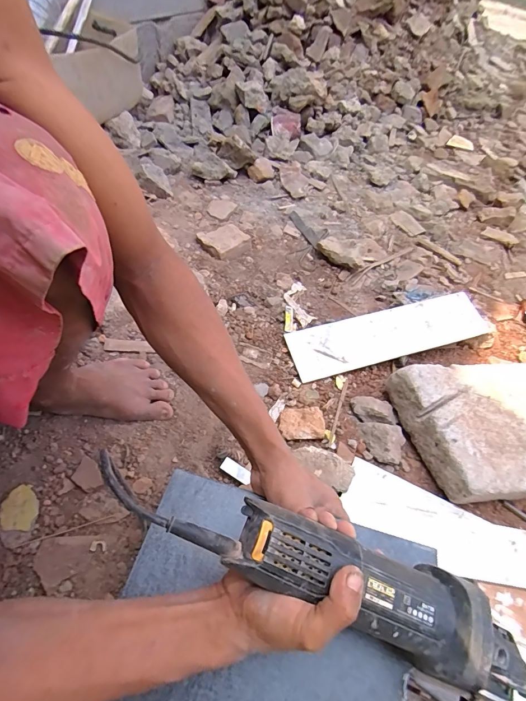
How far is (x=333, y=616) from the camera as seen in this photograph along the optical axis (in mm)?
236

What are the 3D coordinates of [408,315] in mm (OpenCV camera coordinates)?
(278, -68, 656)

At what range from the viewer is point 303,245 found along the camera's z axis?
0.819m

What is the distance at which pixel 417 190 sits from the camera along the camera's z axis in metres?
1.010

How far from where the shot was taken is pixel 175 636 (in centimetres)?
24.9

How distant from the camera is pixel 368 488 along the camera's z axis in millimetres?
480

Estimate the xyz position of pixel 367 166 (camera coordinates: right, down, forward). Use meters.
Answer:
(0.315, -0.553, 1.027)

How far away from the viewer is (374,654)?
1.013ft

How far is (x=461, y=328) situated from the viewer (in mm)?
646

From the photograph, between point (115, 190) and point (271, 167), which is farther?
point (271, 167)

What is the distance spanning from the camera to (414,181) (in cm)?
102.1

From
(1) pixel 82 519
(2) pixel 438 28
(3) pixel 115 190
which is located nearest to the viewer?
(3) pixel 115 190

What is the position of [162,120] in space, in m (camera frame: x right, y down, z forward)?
(-0.312, -0.714, 1.065)

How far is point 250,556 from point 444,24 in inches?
73.89

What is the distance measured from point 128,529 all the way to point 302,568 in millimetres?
271

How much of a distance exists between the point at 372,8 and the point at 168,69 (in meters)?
0.715

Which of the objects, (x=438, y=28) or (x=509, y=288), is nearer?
(x=509, y=288)

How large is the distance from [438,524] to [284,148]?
1006 mm

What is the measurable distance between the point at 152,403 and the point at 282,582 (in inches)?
13.51

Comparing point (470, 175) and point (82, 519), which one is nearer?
point (82, 519)

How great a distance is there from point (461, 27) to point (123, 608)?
79.79 inches

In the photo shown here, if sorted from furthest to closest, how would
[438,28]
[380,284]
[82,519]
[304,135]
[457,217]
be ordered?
[438,28] → [304,135] → [457,217] → [380,284] → [82,519]

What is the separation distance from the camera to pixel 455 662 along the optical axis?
10.10 inches
